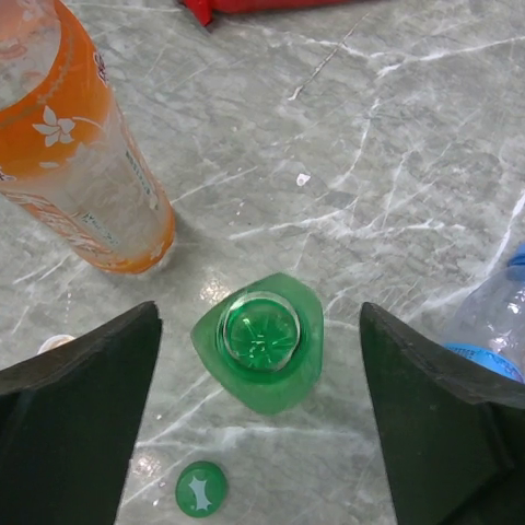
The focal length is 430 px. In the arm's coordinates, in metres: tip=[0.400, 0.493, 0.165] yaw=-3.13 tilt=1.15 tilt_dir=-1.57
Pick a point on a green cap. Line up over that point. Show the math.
Green cap: at (202, 483)
Going straight down, the gripper lands at: (257, 313)
Gap right in the picture ≈ -0.035 m
Gap up in the picture ≈ -0.082 m
Picture right, in the arm's axes = (cos(yaw), sin(yaw)) = (cos(-3.13), sin(-3.13)) = (-1.000, -0.012)
Picture up, in the arm's axes = (-sin(yaw), cos(yaw)) = (0.012, -1.000)
Move = gap right × picture right + gap up × picture up = -0.035 × (-1.000, -0.012) + (-0.082) × (0.012, -1.000) = (0.034, 0.082) m
New position = tip + move = (0.400, 0.493) + (0.034, 0.082) = (0.434, 0.575) m
Distance to move = √(0.034² + 0.082²) = 0.089 m
Lined up already (within 0.02 m)? 0.089 ≥ 0.02, so no
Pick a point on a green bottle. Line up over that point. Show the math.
Green bottle: at (258, 341)
Going straight down, the gripper lands at: (257, 313)
Gap right in the picture ≈ 0.001 m
Gap up in the picture ≈ -0.010 m
Picture right, in the arm's axes = (cos(yaw), sin(yaw)) = (cos(-3.13), sin(-3.13)) = (-1.000, -0.012)
Picture up, in the arm's axes = (-sin(yaw), cos(yaw)) = (0.012, -1.000)
Move = gap right × picture right + gap up × picture up = 0.001 × (-1.000, -0.012) + (-0.010) × (0.012, -1.000) = (-0.001, 0.010) m
New position = tip + move = (0.400, 0.493) + (-0.001, 0.010) = (0.399, 0.503) m
Distance to move = √((-0.001)² + 0.010²) = 0.010 m
Lined up already (within 0.02 m)? 0.010 < 0.02, so yes
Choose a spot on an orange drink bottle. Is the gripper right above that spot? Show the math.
Orange drink bottle: at (15, 104)
Going straight down, the gripper lands at: (257, 313)
Gap right in the picture ≈ -0.071 m
Gap up in the picture ≈ 0.055 m
Picture right, in the arm's axes = (cos(yaw), sin(yaw)) = (cos(-3.13), sin(-3.13)) = (-1.000, -0.012)
Picture up, in the arm's axes = (-sin(yaw), cos(yaw)) = (0.012, -1.000)
Move = gap right × picture right + gap up × picture up = -0.071 × (-1.000, -0.012) + 0.055 × (0.012, -1.000) = (0.072, -0.054) m
New position = tip + move = (0.400, 0.493) + (0.072, -0.054) = (0.472, 0.439) m
Distance to move = √(0.072² + (-0.054)²) = 0.090 m
Lined up (within 0.02 m)? 0.090 ≥ 0.02, so no
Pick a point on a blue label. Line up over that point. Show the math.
Blue label: at (479, 352)
Going straight down, the gripper lands at: (257, 313)
Gap right in the picture ≈ 0.117 m
Gap up in the picture ≈ -0.007 m
Picture right, in the arm's axes = (cos(yaw), sin(yaw)) = (cos(-3.13), sin(-3.13)) = (-1.000, -0.012)
Picture up, in the arm's axes = (-sin(yaw), cos(yaw)) = (0.012, -1.000)
Move = gap right × picture right + gap up × picture up = 0.117 × (-1.000, -0.012) + (-0.007) × (0.012, -1.000) = (-0.117, 0.006) m
New position = tip + move = (0.400, 0.493) + (-0.117, 0.006) = (0.283, 0.499) m
Distance to move = √((-0.117)² + 0.006²) = 0.117 m
Lined up already (within 0.02 m)? 0.117 ≥ 0.02, so no
